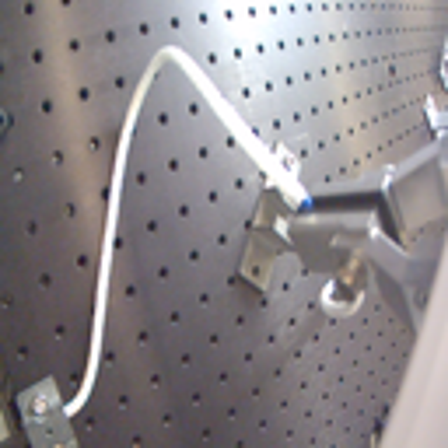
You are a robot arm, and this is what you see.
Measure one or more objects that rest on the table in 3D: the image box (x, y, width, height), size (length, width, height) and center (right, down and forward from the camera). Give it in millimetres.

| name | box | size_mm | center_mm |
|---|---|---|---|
| metal bracket | [238, 189, 52, 101] | [55, 31, 28] | [37, 11, 276] |

